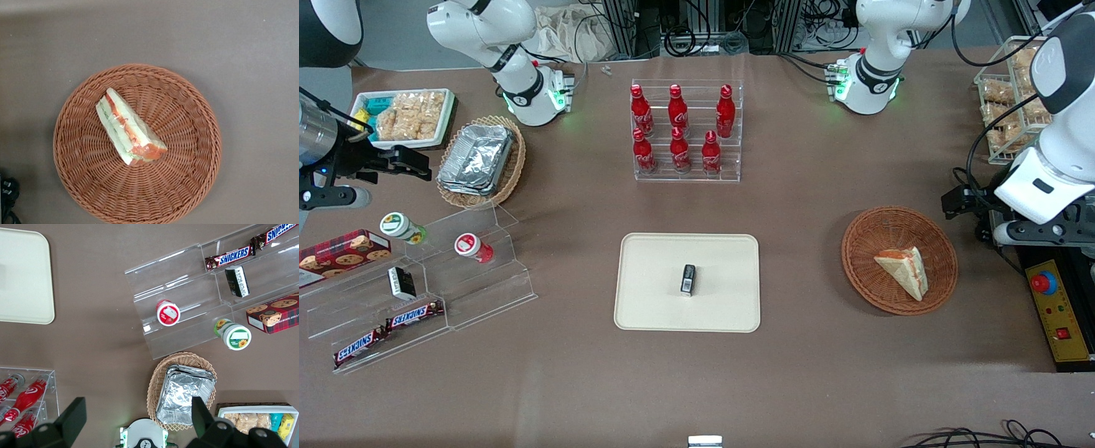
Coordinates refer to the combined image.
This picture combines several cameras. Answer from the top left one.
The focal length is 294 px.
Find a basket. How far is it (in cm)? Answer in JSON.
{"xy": [137, 196], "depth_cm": 56.3}
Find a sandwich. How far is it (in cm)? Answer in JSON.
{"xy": [128, 127], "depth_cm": 45.2}
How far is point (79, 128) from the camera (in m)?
0.543
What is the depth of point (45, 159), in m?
0.573
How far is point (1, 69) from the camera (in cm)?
54.9
